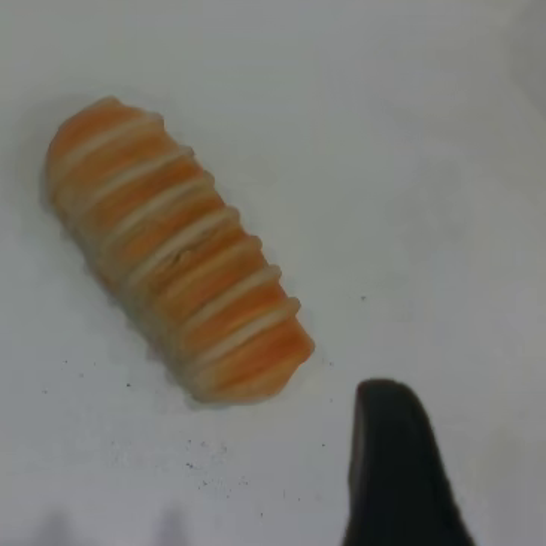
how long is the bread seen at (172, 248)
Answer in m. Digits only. 0.118
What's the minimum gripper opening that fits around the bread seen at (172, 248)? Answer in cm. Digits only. 5.3
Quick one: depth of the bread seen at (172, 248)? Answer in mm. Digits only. 306
